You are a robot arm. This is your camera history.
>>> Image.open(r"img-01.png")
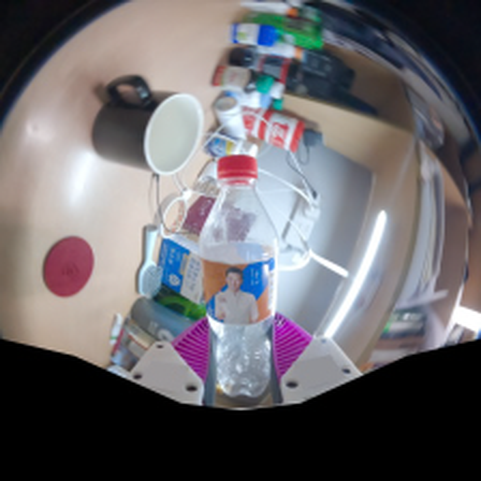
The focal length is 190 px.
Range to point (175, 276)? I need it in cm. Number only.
41.5
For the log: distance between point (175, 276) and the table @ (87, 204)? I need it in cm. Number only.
27.7
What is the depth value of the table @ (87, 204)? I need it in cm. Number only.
17.4
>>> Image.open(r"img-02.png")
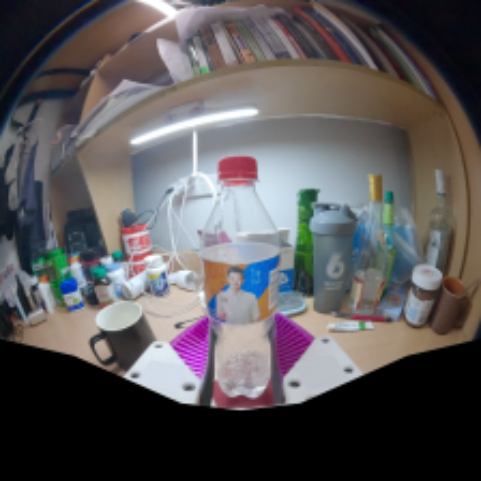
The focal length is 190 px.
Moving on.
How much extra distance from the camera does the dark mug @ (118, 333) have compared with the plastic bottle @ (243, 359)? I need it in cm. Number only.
8.0
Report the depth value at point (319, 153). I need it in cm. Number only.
54.0
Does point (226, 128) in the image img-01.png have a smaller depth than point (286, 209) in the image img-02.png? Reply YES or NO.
YES.
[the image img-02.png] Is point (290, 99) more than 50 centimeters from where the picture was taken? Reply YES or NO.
NO.
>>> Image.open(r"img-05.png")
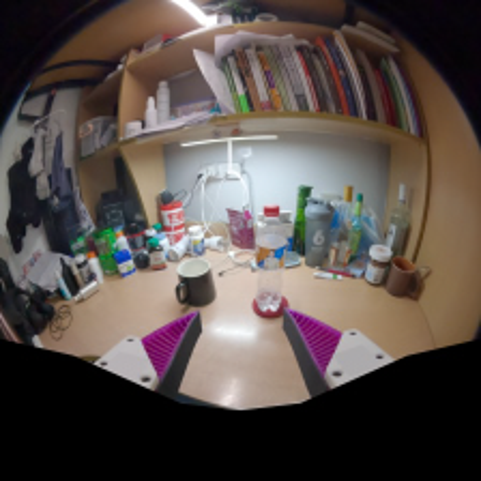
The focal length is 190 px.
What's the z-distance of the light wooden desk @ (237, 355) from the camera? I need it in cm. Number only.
32.8
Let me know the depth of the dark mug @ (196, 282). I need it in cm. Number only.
44.2
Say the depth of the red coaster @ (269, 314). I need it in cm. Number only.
42.1
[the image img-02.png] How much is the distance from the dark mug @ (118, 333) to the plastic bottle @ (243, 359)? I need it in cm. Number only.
19.5
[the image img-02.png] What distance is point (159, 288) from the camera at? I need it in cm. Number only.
46.3
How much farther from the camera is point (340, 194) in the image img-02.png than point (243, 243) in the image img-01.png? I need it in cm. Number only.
46.0
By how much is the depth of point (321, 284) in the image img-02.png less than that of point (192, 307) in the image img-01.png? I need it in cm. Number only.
11.6
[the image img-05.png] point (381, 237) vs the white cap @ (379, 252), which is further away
point (381, 237)
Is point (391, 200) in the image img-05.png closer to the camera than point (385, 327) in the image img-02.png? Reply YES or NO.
NO.
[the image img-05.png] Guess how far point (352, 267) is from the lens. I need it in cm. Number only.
56.7
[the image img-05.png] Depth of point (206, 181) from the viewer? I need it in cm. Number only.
89.2
